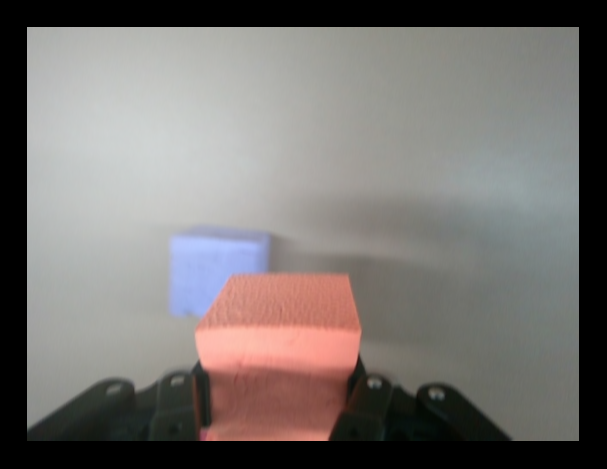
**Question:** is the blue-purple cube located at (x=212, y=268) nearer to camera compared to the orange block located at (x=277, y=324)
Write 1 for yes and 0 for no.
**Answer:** 0

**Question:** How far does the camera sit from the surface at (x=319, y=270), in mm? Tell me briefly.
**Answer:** 290 millimetres, roughly.

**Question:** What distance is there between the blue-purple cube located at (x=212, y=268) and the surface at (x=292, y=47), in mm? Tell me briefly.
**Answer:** About 182 millimetres.

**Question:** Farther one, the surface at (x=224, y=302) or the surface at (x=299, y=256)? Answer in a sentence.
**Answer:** The more distant is the surface at (x=299, y=256).

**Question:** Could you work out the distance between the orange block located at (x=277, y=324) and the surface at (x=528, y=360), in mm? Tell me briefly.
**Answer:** Estimated: 292 millimetres.

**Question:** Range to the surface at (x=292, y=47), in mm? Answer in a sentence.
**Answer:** The depth is 261 millimetres.

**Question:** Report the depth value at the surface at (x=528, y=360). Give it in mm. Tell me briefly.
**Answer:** Depth: 301 millimetres.

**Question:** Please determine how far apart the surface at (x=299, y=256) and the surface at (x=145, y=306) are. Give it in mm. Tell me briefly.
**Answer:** Best guess: 146 millimetres.

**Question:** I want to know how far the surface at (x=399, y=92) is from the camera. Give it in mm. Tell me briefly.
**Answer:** Roughly 266 millimetres from the viewpoint.

